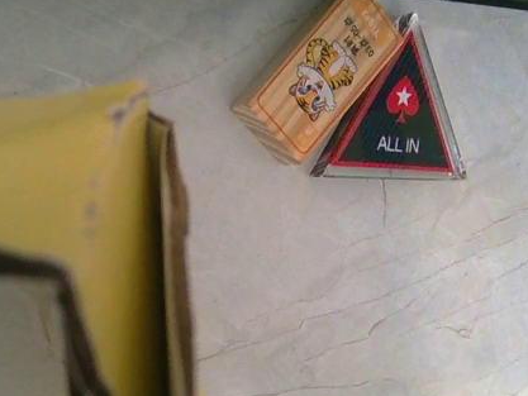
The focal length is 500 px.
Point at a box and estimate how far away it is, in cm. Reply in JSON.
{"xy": [293, 106], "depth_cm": 16.7}
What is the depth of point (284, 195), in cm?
18.8
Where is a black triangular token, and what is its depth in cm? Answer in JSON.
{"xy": [394, 134], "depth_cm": 18.9}
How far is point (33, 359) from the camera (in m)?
0.159
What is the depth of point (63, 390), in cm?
16.6
